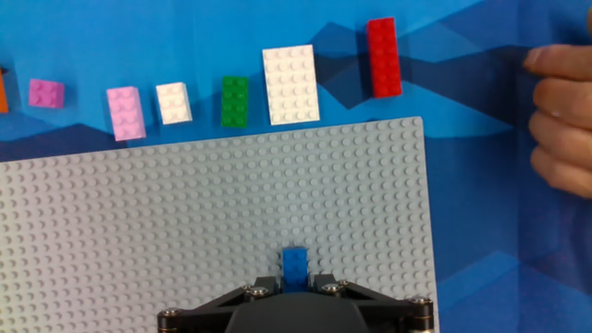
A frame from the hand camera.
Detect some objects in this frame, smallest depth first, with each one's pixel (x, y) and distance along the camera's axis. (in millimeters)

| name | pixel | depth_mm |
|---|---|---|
| pink lego brick | [43, 93] | 263 |
| pink lego brick | [125, 107] | 264 |
| white lego brick | [173, 98] | 264 |
| red lego brick | [385, 67] | 265 |
| green lego brick | [234, 108] | 265 |
| orange lego brick | [4, 104] | 267 |
| white lego brick | [290, 79] | 270 |
| gray lego baseplate | [99, 241] | 280 |

